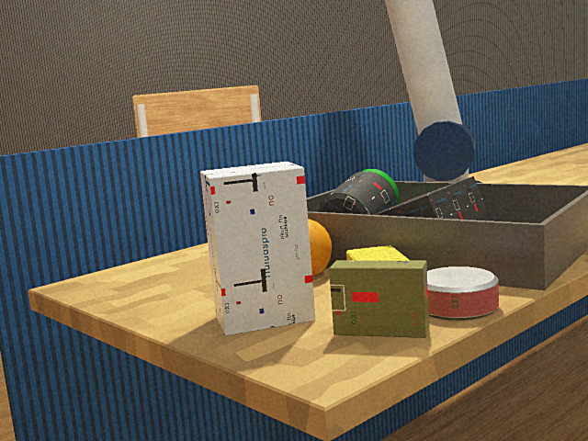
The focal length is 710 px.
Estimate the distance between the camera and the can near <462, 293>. Approximately 712 mm.
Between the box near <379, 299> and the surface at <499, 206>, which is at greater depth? That would be the surface at <499, 206>.
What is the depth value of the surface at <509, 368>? 2035 mm or so.
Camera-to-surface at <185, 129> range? I'd estimate 2369 mm.
